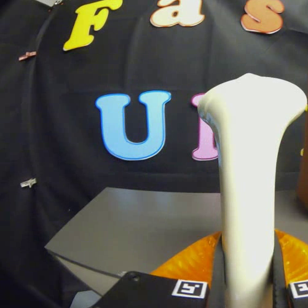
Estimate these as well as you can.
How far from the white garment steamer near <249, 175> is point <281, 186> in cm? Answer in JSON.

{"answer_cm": 81}

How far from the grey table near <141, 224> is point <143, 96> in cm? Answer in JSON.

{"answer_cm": 58}

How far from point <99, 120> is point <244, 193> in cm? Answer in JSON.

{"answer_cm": 82}

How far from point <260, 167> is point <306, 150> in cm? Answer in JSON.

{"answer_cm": 30}

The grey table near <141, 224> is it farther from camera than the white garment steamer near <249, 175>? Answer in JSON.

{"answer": true}

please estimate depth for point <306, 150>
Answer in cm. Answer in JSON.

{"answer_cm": 30}

